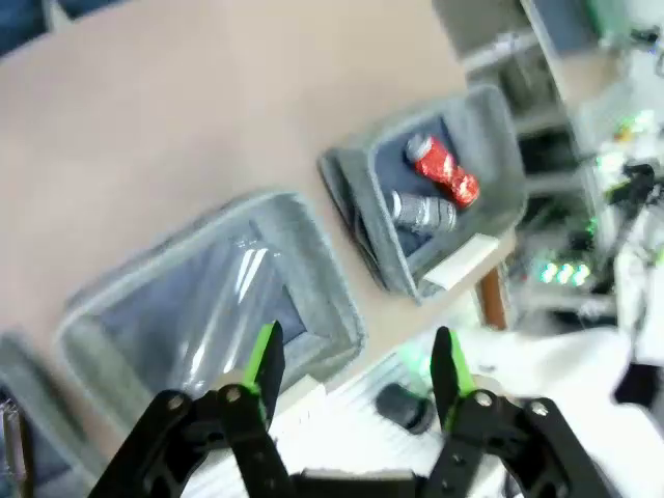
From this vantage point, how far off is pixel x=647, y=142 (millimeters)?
Roughly 1076 millimeters from the viewpoint.

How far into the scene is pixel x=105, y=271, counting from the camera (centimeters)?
That's 36.8 centimeters.

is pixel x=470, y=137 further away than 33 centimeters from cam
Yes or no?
yes

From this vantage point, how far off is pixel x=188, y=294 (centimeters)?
About 41.1 centimeters.

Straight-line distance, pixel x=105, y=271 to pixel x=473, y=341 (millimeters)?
Around 631 millimeters, point to point.

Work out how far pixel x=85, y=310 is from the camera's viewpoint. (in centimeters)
Somewhere near 27.5 centimeters.

